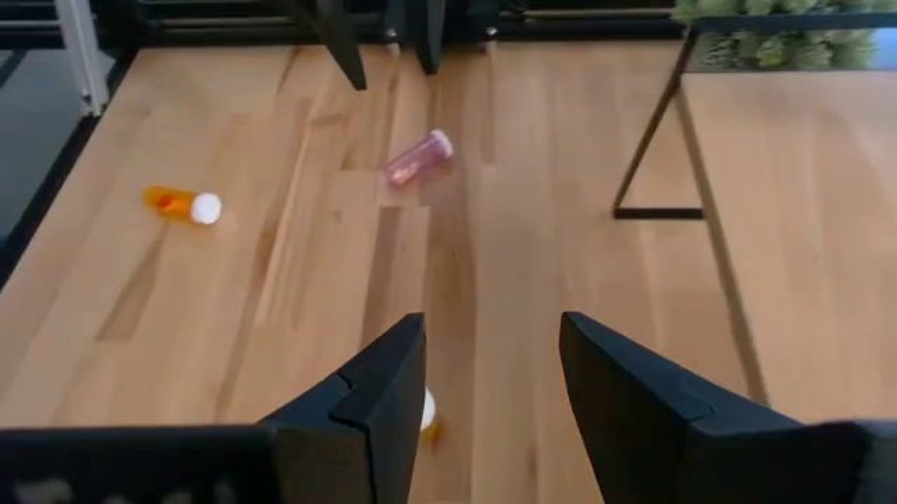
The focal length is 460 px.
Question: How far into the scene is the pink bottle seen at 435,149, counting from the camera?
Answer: 41.1 centimetres

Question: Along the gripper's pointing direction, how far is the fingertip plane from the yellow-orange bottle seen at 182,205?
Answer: 29.0 centimetres

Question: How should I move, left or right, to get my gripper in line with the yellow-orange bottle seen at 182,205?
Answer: left

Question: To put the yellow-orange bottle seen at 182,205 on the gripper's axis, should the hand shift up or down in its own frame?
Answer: down

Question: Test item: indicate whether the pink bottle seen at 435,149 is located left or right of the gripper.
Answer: left

